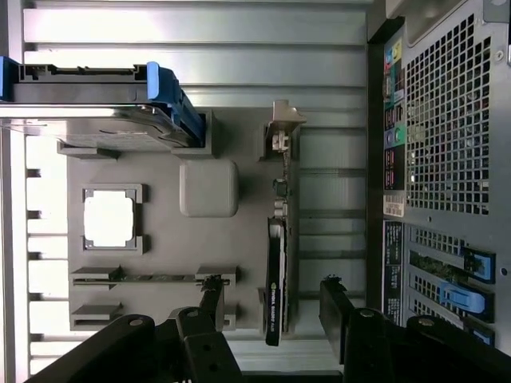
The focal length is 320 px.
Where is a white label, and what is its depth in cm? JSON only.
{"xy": [393, 203], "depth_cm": 26.8}
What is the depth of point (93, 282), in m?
0.269
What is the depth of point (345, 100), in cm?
29.9
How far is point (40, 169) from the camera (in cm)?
30.0
